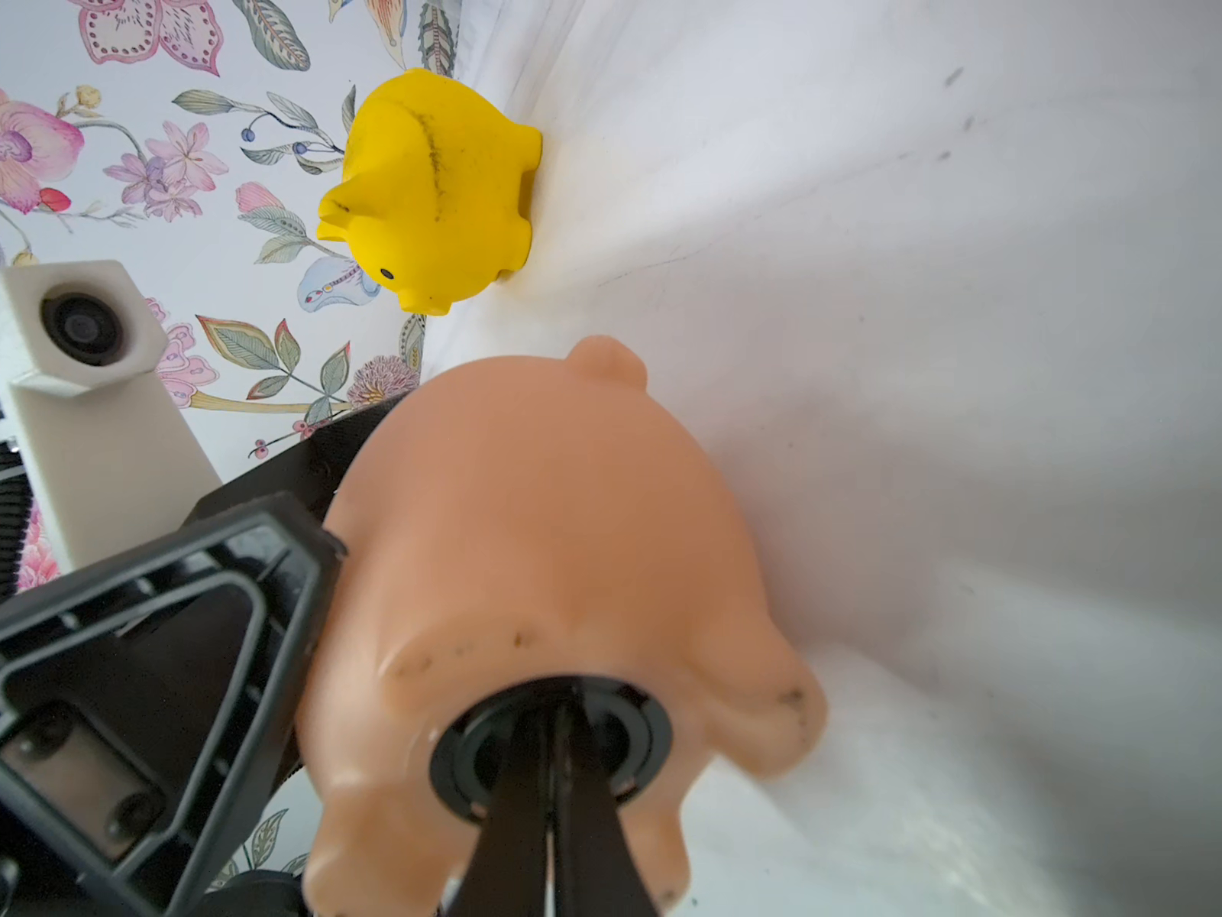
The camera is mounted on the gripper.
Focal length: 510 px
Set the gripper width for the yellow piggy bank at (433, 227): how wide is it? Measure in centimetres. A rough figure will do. 10 cm.
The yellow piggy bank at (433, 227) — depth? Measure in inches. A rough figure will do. 10 in.
